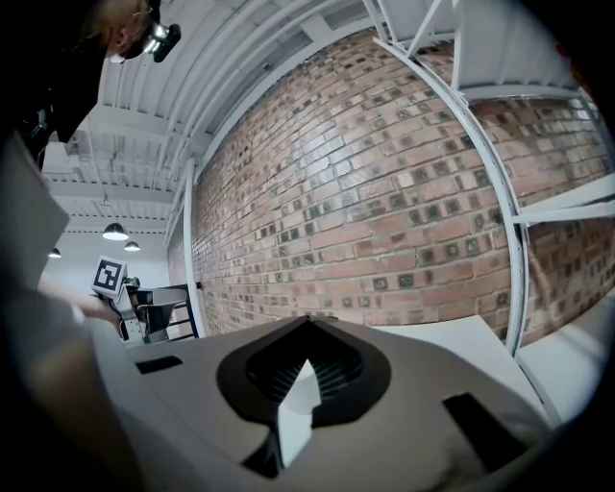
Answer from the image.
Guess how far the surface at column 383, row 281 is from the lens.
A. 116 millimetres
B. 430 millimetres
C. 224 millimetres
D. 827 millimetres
B
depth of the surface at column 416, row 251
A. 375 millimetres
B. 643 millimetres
A
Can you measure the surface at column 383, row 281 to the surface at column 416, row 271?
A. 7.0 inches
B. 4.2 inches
B
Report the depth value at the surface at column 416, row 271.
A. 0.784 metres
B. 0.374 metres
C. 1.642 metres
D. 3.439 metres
B
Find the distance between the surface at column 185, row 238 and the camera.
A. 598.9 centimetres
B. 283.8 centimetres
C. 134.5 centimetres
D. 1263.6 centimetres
C
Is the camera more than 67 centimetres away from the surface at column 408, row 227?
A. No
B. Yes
A
